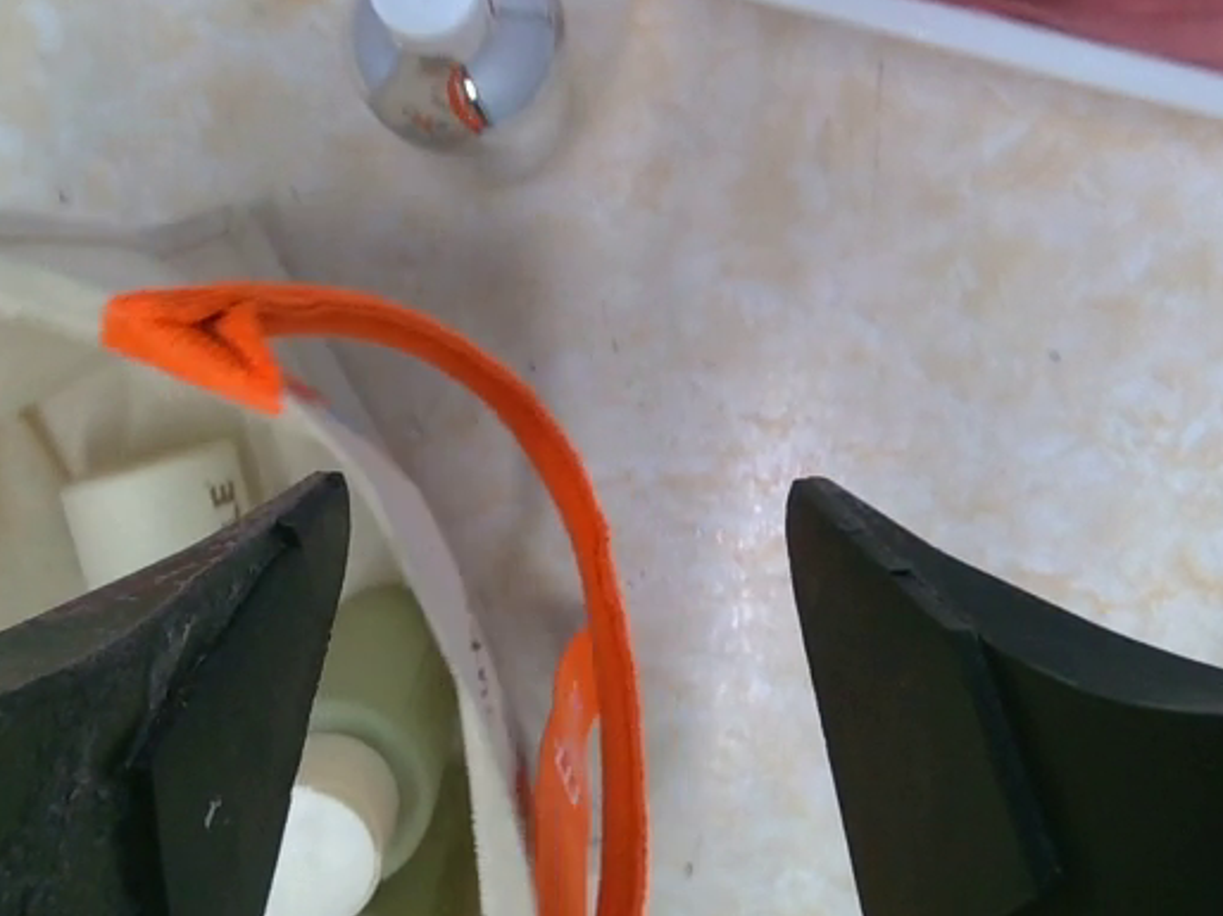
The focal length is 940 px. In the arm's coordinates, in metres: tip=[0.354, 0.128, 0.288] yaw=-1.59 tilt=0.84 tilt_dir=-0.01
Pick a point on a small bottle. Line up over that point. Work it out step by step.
Small bottle: pixel (458, 13)
Spot straight below the gripper: (579, 381)
Error right in the image ≈ -0.032 m
Error up in the image ≈ 0.108 m
Image right, in the arm's axes = (cos(yaw), sin(yaw)) = (cos(-1.59), sin(-1.59)) = (-0.019, -1.000)
Image up, in the arm's axes = (-sin(yaw), cos(yaw)) = (1.000, -0.019)
Move = error right · image right + error up · image up = -0.032 · (-0.019, -1.000) + 0.108 · (1.000, -0.019) = (0.109, 0.030) m
New position = tip + move = (0.354, 0.128) + (0.109, 0.030) = (0.463, 0.158) m
Length of the move = √(0.109² + 0.030²) = 0.113 m
Lined up before moving (within 0.02 m)? 0.113 ≥ 0.02, so no
